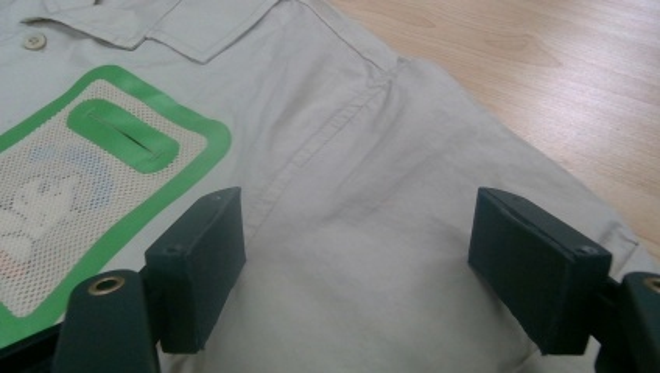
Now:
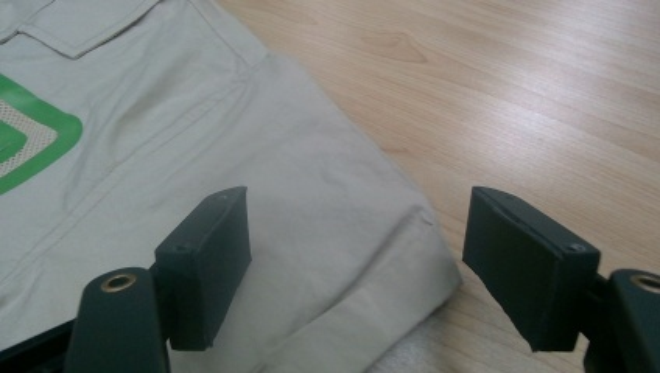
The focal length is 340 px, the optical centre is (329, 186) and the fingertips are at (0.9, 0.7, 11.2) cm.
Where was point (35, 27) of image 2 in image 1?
[162, 33]
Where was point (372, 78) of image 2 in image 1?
[510, 84]
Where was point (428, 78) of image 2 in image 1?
[567, 83]
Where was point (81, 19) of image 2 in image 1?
[203, 24]
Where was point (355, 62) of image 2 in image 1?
[487, 67]
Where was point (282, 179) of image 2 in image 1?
[452, 190]
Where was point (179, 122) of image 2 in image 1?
[326, 128]
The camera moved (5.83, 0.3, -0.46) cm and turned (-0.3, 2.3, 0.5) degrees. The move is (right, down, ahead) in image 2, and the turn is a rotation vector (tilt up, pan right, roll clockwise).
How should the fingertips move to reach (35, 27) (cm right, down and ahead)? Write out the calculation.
Same point in image 1: (162, 33)
Lens distortion: small
Without the rotation = (162, 33) rotated by (0.3, -2.3, -0.5) degrees = (143, 29)
Shift in x = 143 - 35 = 108 px
Pixels from centre = 143 - 329 = -186 px
Depth = (focal length × move right - pixels from centre × move ahead) / shift = (340 × 5.83 - (-186) × (-0.46)) / 108 = (1982.2 - 85.56) / 108 = 1896.64 / 108 = 17.6 cm
Right of the camera ≈ -15.4 cm
Down from the camera ≈ -8.3 cm
Offset = (right, down, depth) - fingertips = (-15.4, -8.3, 17.6) - (0.9, 0.7, 11.2) = (-16.3, -9.0, 6.4) cm
Would closing now pinch that exact spot? no
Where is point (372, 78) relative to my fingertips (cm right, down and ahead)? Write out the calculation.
Same point in image 1: (510, 84)
Lens distortion: small
Without the rotation = (510, 84) rotated by (0.3, -2.3, -0.5) degrees = (492, 83)
Shift in x = 492 - 372 = 120 px
Pixels from centre = 492 - 329 = 163 px
Depth = (focal length × move right - pixels from centre × move ahead) / shift = (340 × 5.83 - 163 × (-0.46)) / 120 = (1982.2 - (-74.98)) / 120 = 2057.18 / 120 = 17.1 cm
Right of the camera = (x - centre x) × depth / focal length = (372 - 329) × 17.1 / 340 = 2.2 cm
Down from the camera = (y - centre y) × depth / focal length = (78 - 186) × 17.1 / 340 = -5.4 cm
Offset = (right, down, depth) - fingertips = (2.2, -5.4, 17.1) - (0.9, 0.7, 11.2) = (1.3, -6.1, 5.9) cm
Would closing now pinch that exact spot? no
